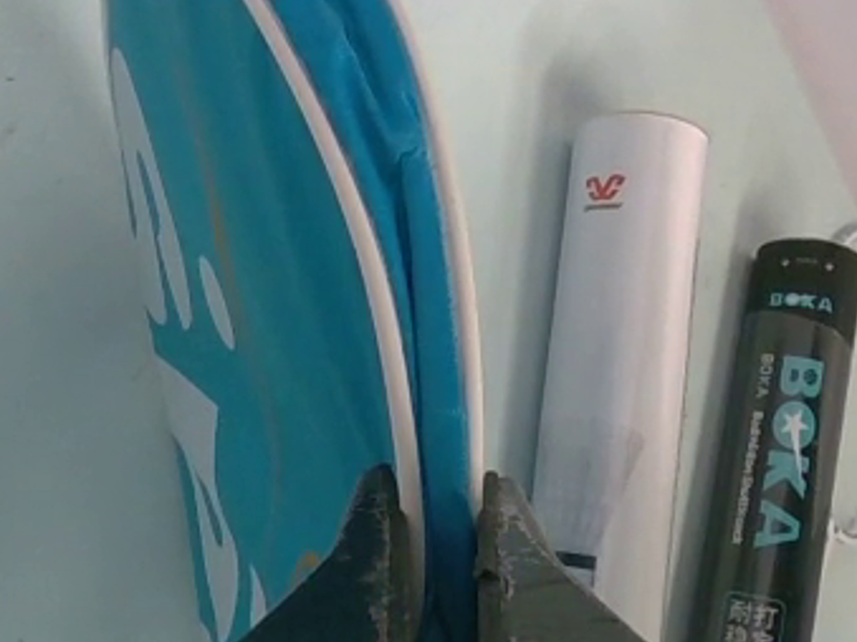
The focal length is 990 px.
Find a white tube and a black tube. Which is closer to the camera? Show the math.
White tube: at (618, 345), depth ≈ 44.4 cm
Black tube: at (752, 620), depth ≈ 54.3 cm
Comparison: 44.4 < 54.3
Closer: white tube
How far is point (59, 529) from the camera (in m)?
0.31
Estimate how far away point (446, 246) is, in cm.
13.0
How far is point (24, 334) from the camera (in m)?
0.30
